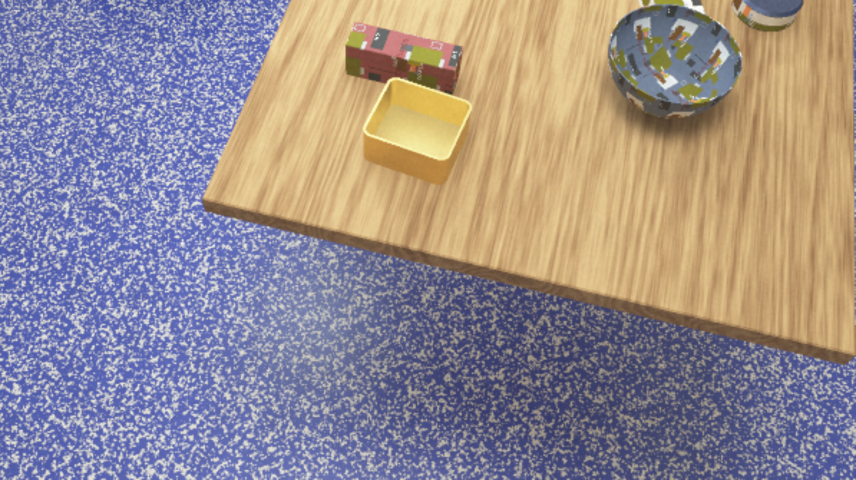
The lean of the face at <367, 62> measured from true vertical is 0°.
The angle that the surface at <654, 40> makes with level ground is 54°.
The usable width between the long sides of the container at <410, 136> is 3 inches.
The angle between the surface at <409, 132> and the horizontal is 0°.
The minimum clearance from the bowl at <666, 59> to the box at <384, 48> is 7 inches.
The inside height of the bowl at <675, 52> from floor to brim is 3 inches.
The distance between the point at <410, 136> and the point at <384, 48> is 4 inches.
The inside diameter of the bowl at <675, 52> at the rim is 6 inches.
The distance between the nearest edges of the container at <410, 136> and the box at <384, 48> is 1 inch.
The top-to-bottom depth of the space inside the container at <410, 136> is 2 inches.
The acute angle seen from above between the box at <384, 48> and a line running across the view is 15°.
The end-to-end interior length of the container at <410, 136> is 4 inches.
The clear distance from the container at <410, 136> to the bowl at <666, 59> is 7 inches.
